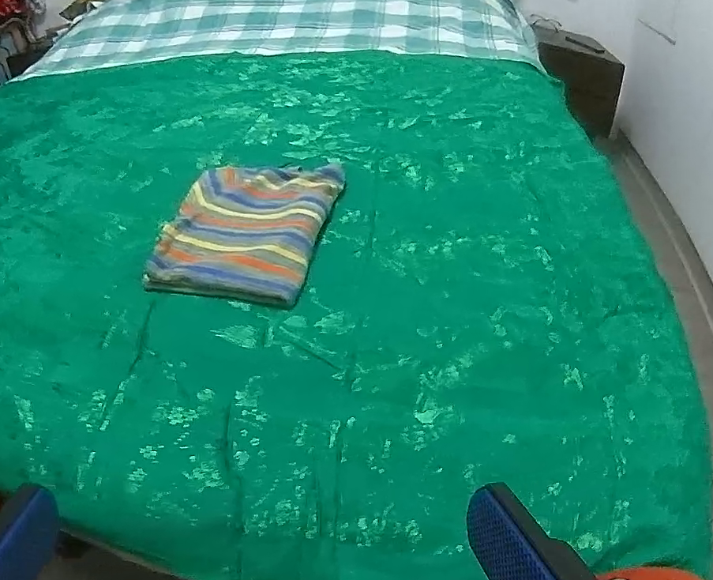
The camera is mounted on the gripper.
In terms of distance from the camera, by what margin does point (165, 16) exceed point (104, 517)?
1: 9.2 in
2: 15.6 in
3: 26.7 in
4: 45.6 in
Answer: 4
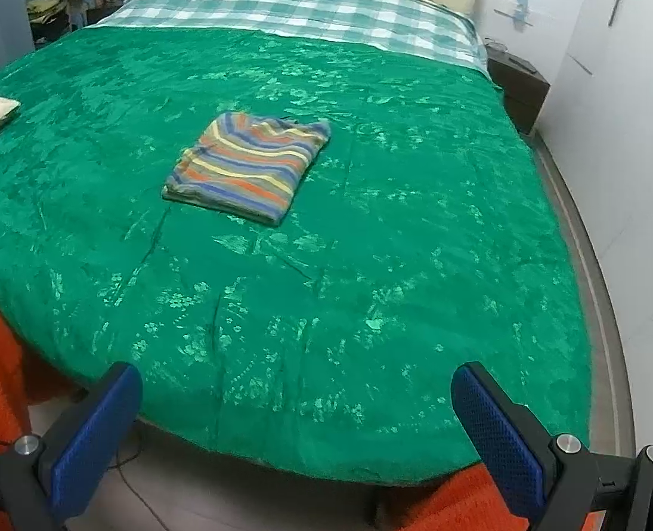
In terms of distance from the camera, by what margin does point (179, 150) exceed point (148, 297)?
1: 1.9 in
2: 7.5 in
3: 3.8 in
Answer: 2
